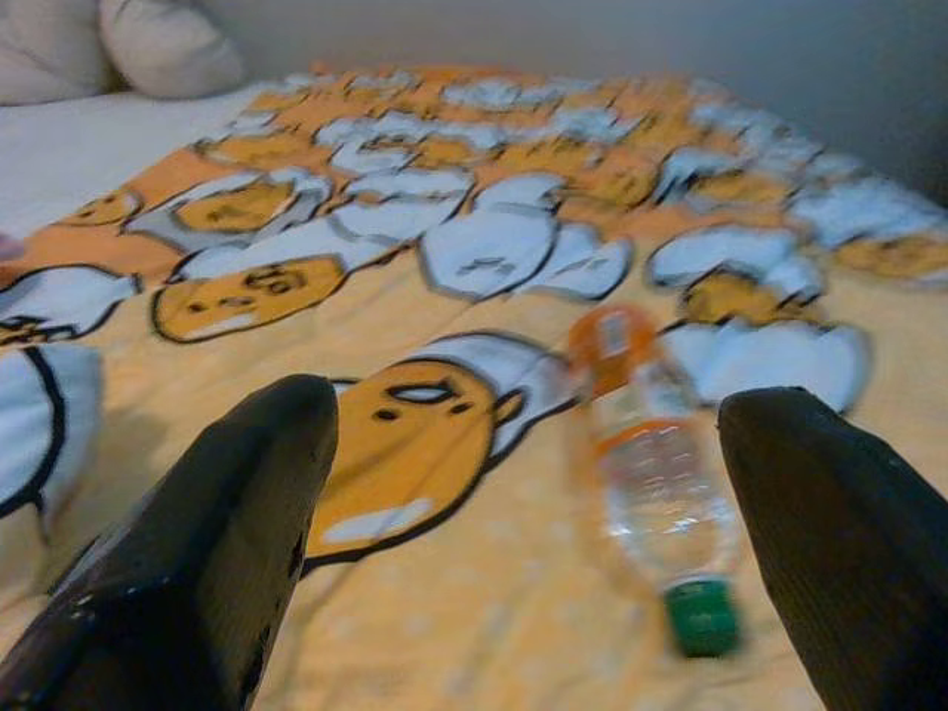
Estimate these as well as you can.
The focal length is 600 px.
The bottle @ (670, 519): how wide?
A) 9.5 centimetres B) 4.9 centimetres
B) 4.9 centimetres

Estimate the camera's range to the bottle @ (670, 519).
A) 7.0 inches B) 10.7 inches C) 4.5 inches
B) 10.7 inches

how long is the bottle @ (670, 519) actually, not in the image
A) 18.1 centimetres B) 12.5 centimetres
A) 18.1 centimetres

